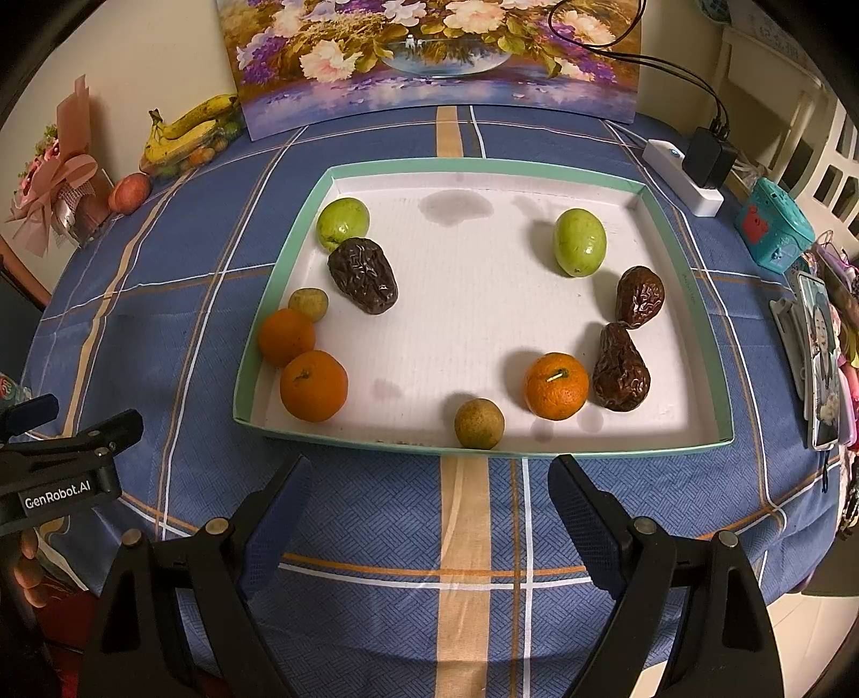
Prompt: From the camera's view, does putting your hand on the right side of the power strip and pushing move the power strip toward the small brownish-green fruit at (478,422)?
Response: yes

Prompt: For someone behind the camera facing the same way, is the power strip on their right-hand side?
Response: yes

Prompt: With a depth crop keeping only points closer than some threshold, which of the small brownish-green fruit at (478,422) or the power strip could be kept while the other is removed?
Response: the small brownish-green fruit

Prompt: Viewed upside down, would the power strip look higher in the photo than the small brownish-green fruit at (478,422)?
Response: no

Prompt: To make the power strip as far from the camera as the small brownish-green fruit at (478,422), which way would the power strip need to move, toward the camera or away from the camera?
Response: toward the camera

